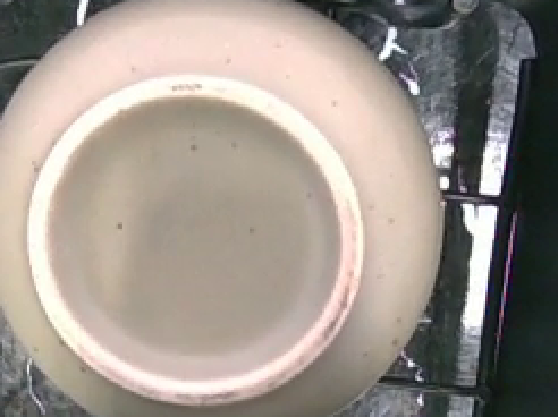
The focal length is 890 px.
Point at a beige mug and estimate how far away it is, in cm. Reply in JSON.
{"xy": [209, 198], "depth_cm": 10.5}
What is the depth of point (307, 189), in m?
0.103
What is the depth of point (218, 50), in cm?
10.2
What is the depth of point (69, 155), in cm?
10.1
